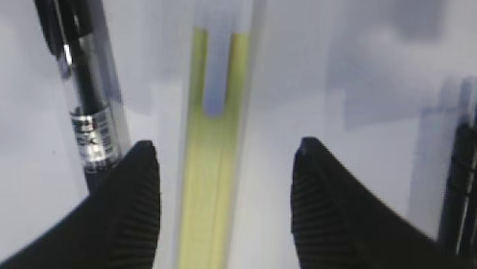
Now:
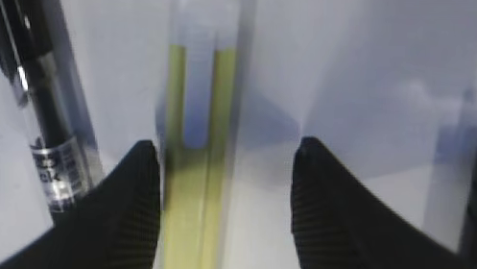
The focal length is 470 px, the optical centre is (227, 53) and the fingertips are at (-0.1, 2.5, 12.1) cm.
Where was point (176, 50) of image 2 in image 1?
[199, 33]
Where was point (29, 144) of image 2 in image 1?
[69, 111]
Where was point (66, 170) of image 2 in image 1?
[101, 135]
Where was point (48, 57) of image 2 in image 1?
[89, 38]
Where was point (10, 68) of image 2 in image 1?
[57, 47]
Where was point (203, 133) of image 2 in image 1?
[220, 105]
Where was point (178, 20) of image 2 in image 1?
[201, 8]
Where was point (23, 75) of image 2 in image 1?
[68, 51]
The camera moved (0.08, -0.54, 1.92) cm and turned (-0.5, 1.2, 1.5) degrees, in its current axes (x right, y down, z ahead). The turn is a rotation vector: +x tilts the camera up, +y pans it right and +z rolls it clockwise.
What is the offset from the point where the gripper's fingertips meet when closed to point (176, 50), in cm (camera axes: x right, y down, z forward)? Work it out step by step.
Same point in image 1: (199, 33)
Lens distortion: small
With the camera's turn undone = (199, 33) rotated by (0.5, -1.2, -1.5) degrees = (189, 30)
Shift in y = 30 - 50 = -20 px
Pixels from centre = 30 - 53 = -23 px
Depth = (focal length · move down - pixels from centre · move ahead) / shift = (470 · (-0.54) - (-23) · 1.92) / (-20) = (-253.8 - (-44.16)) / (-20) = -209.64 / (-20) = 10.5 cm
Right of the camera = (x - centre x) · depth / focal length = (176 - 227) · 10.5 / 470 = -1.1 cm
Down from the camera = (y - centre y) · depth / focal length = (50 - 53) · 10.5 / 470 = -0.1 cm
From the fingertips = (right, down, depth) - fingertips = (-1.1, -0.1, 10.5) - (-0.1, 2.5, 12.1) = (-1.0, -2.6, -1.6) cm
Between the fingers? no
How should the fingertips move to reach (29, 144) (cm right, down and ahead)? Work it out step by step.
Same point in image 1: (69, 111)
Lens distortion: small
With the camera's turn undone = (69, 111) rotated by (0.5, -1.2, -1.5) degrees = (60, 112)
Shift in y = 112 - 144 = -32 px
Pixels from centre = 112 - 53 = 59 px
Depth = (focal length · move down - pixels from centre · move ahead) / shift = (470 · (-0.54) - 59 · 1.92) / (-32) = (-253.8 - 113.28) / (-32) = -367.08 / (-32) = 11.5 cm
Right of the camera = (x - centre x) · depth / focal length = (29 - 227) · 11.5 / 470 = -4.8 cm
Down from the camera = (y - centre y) · depth / focal length = (144 - 53) · 11.5 / 470 = 2.2 cm
From the fingertips = (right, down, depth) - fingertips = (-4.8, 2.2, 11.5) - (-0.1, 2.5, 12.1) = (-4.7, -0.3, -0.6) cm
Between the fingers? maybe
